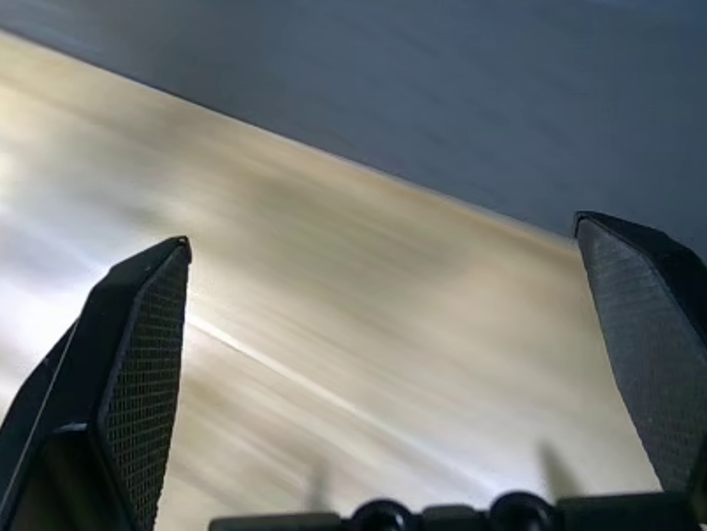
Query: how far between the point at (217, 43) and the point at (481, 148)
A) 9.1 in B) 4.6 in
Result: B)
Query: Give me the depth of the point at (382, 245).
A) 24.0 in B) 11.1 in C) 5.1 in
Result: B)
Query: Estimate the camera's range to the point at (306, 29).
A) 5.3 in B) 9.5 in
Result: B)
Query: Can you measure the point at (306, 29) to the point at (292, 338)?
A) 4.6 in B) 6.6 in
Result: A)
